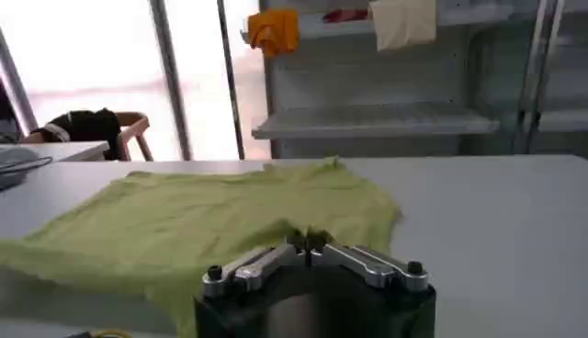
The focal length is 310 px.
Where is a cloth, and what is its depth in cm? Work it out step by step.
Pixel: (272, 26)
Opposite edges: (248, 33), (298, 33)
Apparent size = 298 - 248 = 50 px
Physical size ≈ 18.2 cm
Depth = focal length × physical size / apparent size = 310 × 18.2 / 50 = 112.8 cm
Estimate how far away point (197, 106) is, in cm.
189.8
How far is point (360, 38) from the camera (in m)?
1.356
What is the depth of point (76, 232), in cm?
43.0
